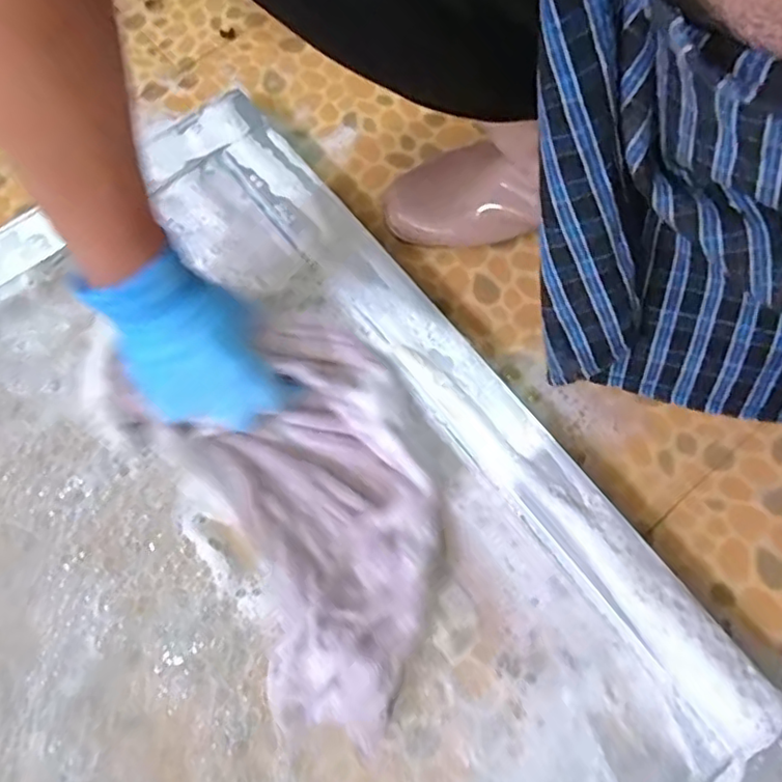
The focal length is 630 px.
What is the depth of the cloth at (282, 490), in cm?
45.9
